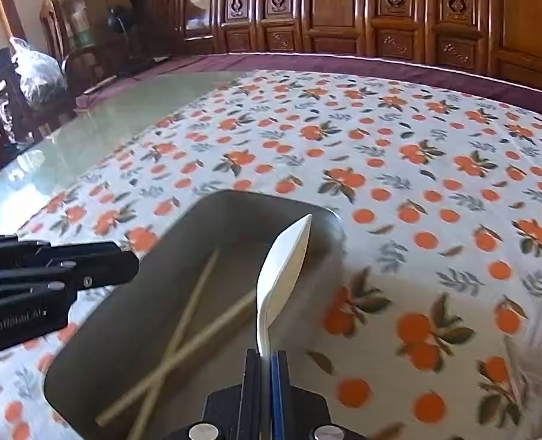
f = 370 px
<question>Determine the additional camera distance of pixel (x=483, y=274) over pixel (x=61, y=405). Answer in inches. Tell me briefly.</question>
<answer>My estimate is 3.2 in.</answer>
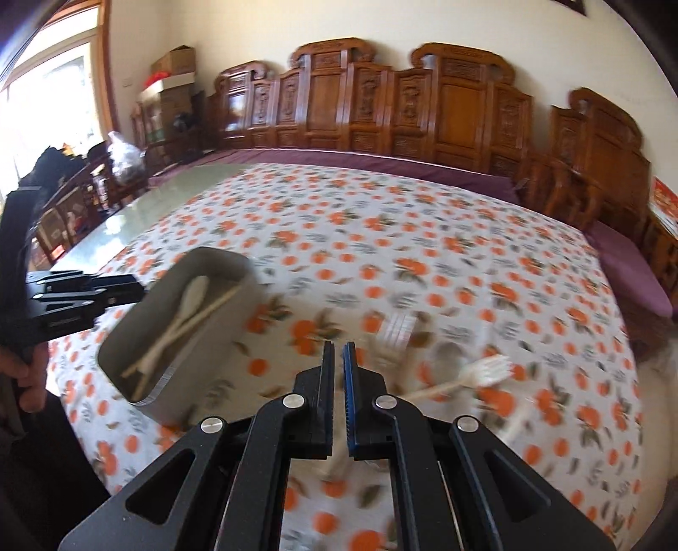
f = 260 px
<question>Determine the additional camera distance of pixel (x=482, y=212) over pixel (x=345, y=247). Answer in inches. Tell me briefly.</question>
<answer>My estimate is 3.5 in.</answer>
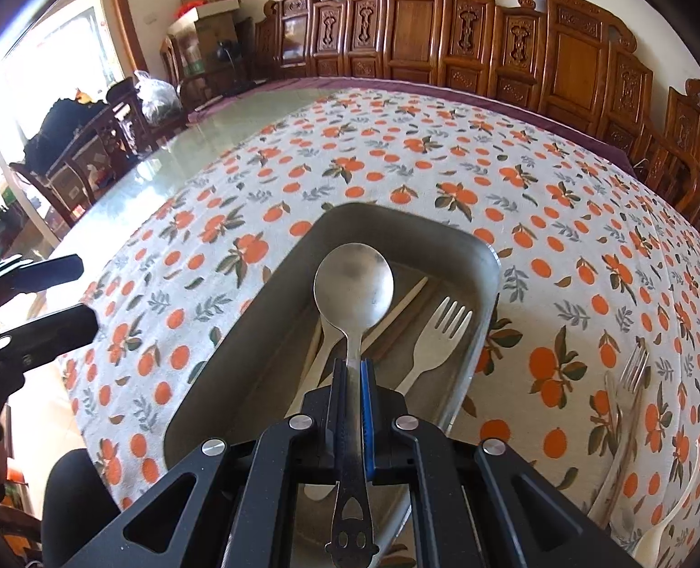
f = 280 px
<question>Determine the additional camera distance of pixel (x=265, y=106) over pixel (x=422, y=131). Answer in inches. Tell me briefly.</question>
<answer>My estimate is 7.6 in.</answer>
